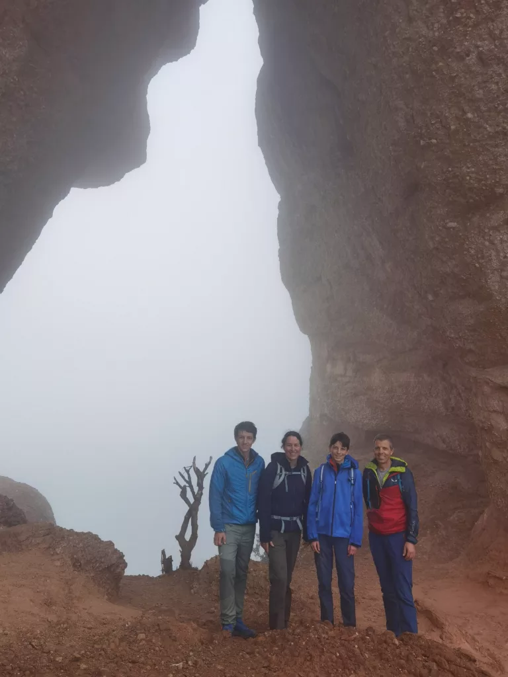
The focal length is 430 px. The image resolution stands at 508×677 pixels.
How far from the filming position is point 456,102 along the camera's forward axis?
948 centimetres

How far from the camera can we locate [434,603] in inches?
337

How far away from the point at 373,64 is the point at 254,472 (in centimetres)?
1120

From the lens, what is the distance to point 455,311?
11.2 metres

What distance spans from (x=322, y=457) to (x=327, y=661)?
16786mm

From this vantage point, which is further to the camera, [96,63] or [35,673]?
[96,63]

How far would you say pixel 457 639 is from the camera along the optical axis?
22.5 feet

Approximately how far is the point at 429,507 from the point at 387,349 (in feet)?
19.3

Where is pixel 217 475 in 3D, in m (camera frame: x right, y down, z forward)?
(-0.55, 2.06, 6.39)

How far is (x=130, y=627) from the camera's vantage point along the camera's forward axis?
6160 millimetres

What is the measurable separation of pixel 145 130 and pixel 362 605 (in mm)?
26693

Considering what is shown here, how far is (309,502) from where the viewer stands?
6.17 metres

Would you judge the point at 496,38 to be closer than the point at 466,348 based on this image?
Yes

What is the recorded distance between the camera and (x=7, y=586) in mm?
7734

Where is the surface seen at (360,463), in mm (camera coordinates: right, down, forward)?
(4107, 4849, 16500)

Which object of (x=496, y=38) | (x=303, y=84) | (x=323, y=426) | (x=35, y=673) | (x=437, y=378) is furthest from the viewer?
(x=323, y=426)

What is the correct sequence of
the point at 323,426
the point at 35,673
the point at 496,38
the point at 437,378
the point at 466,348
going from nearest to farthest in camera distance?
the point at 35,673, the point at 496,38, the point at 466,348, the point at 437,378, the point at 323,426

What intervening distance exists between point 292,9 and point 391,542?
1919 cm

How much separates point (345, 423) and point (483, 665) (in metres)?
13.7

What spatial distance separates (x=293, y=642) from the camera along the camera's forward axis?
5234 millimetres

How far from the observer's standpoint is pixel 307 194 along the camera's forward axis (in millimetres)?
19734

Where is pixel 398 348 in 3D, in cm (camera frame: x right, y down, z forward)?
(542, 36, 1600)

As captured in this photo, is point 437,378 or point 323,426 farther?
point 323,426
